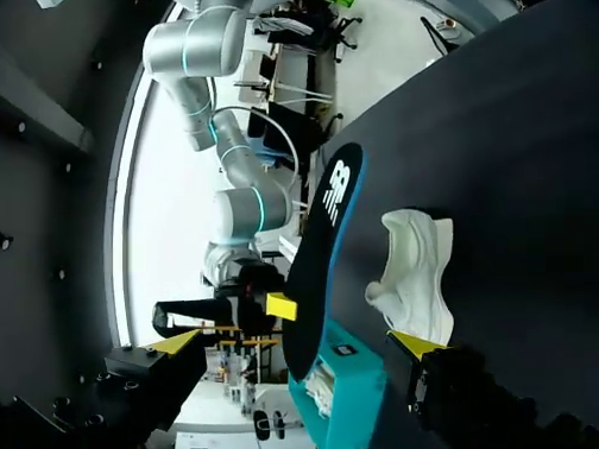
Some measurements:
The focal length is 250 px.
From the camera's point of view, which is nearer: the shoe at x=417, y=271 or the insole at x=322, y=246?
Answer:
The insole, I think.
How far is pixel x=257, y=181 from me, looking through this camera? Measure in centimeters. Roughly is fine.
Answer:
Its depth is about 54 cm.
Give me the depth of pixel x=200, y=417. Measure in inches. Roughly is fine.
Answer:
Estimated at 97 in.
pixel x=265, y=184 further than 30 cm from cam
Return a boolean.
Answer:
True
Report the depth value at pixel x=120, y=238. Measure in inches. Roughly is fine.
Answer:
The camera is 97 in from pixel x=120, y=238.
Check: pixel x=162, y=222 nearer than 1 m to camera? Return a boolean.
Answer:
False
